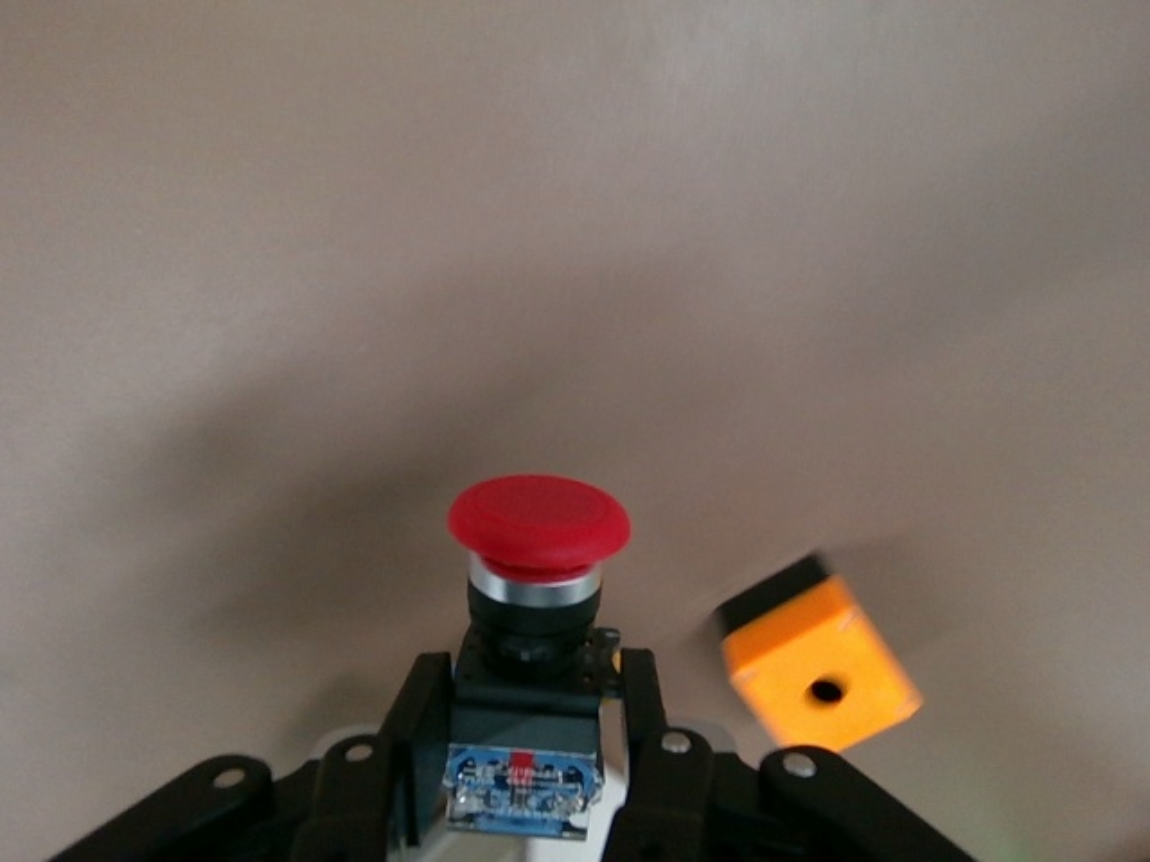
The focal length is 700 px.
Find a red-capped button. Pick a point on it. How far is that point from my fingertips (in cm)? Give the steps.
Where the fingertips would meet: at (533, 686), depth ≈ 16.4 cm
Red-capped button: at (541, 528), depth ≈ 13.1 cm
Ahead = object depth - fingertip depth = 13.1 - 16.4 = -3.3 cm
Right of the fingertips ≈ 0.4 cm
Down from the fingertips ≈ -4.2 cm
Total distance = sqrt(ahead^2 + right^2 + down^2) = sqrt((-3.3)^2 + 0.4^2 + (-4.2)^2) = 5.4 cm
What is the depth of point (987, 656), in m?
0.429
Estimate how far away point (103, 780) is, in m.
0.485
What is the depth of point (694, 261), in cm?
35.6
